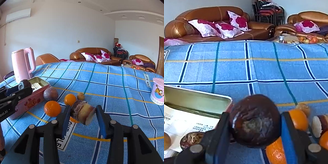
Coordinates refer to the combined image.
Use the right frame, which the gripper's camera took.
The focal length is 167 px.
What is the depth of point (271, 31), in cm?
345.3
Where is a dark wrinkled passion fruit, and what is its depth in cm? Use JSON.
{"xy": [255, 121], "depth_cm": 10.4}
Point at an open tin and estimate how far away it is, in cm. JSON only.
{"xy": [195, 97], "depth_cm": 24.9}
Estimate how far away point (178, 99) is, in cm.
26.3
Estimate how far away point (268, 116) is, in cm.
10.7
